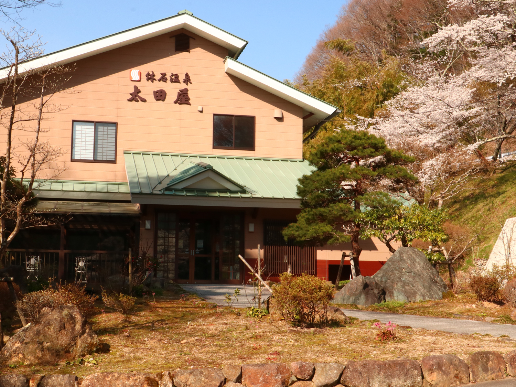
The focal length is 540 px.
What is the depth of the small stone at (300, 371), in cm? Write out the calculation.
Opposite edges: (290, 369), (314, 369)
Real span ≈ 24.4 cm
Span in the image = 314 - 290 = 24 px
Depth = focal length × real span / span in the image = 540 × 24.4 / 24 = 549.0 cm
